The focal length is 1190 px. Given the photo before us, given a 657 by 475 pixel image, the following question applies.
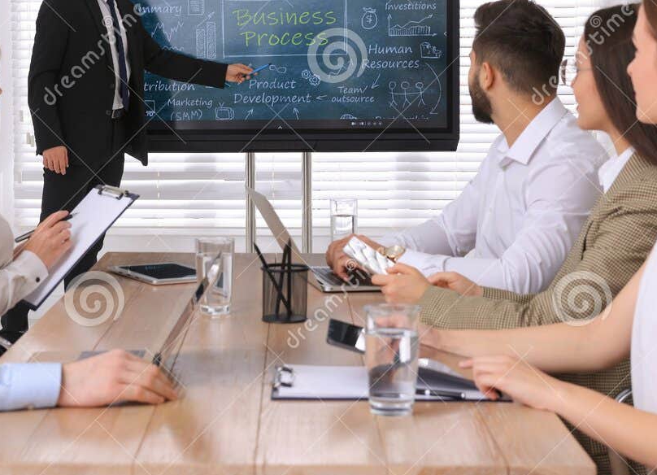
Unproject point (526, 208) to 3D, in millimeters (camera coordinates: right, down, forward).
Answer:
(416, -62, 2579)

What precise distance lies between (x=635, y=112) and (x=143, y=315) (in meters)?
0.94

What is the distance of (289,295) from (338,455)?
0.78m

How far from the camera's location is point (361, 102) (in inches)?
170

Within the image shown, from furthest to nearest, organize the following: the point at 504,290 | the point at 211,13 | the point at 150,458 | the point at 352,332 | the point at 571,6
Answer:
the point at 571,6, the point at 211,13, the point at 504,290, the point at 352,332, the point at 150,458

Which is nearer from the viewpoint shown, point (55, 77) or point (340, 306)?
point (340, 306)

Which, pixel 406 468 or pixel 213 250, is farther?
pixel 213 250

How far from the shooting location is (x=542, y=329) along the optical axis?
194 cm

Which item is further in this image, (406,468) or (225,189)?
(225,189)

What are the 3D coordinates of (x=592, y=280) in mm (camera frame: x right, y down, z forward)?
(438, 70, 2050)

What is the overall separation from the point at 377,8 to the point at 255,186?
4.04ft

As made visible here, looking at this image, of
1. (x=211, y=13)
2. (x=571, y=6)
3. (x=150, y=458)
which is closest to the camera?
(x=150, y=458)

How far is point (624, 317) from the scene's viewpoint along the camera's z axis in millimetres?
1862

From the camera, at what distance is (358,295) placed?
239 centimetres

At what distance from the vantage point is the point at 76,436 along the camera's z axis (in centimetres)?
141

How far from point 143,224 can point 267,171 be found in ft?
2.02

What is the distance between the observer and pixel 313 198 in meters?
5.44

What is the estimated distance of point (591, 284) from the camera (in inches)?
80.8

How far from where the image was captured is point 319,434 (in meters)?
1.44

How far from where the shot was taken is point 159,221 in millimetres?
5406

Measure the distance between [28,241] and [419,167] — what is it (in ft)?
9.77

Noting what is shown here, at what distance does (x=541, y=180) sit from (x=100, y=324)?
978 millimetres

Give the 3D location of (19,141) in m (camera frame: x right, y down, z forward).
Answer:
(-1.40, -0.43, 5.32)
